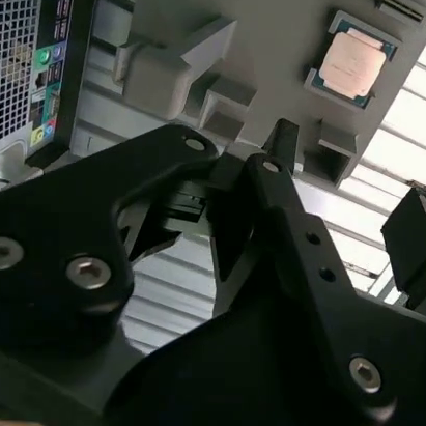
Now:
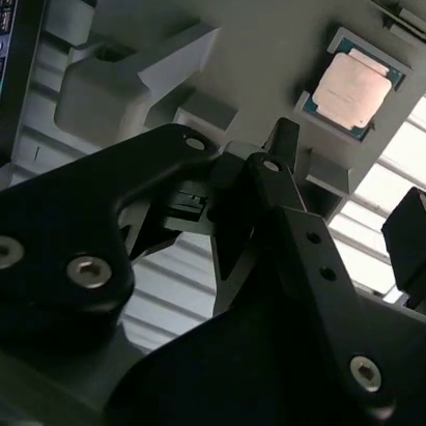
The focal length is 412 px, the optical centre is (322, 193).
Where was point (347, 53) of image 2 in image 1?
[346, 32]
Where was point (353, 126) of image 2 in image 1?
[356, 96]
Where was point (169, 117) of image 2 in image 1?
[200, 98]
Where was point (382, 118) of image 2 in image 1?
[381, 87]
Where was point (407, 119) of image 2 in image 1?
[403, 87]
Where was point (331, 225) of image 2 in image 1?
[344, 188]
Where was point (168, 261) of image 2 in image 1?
hidden
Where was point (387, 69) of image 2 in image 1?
[381, 44]
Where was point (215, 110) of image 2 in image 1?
[237, 91]
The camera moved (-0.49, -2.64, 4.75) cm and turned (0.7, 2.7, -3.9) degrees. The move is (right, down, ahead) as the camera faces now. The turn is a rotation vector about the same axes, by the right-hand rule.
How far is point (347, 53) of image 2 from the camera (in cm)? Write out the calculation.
In image 1: (346, 32)
Lens distortion: small
Without the rotation = (346, 32) rotated by (-0.7, -2.7, 3.9) degrees = (337, 39)
Shift in y = 39 - 53 = -14 px
Pixels from centre = 39 - 193 = -154 px
Depth = (focal length * move down - pixels from centre * move ahead) / shift = (412 * (-2.64) - (-154) * 4.75) / (-14) = (-1087.68 - (-731.5)) / (-14) = -356.18 / (-14) = 25.4 cm
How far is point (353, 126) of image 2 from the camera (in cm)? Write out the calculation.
In image 1: (356, 96)
Lens distortion: small
Without the rotation = (356, 96) rotated by (-0.7, -2.7, 3.9) degrees = (343, 103)
Shift in y = 103 - 126 = -23 px
Pixels from centre = 103 - 193 = -90 px
Depth = (focal length * move down - pixels from centre * move ahead) / shift = (412 * (-2.64) - (-90) * 4.75) / (-23) = (-1087.68 - (-427.5)) / (-23) = -660.18 / (-23) = 28.7 cm
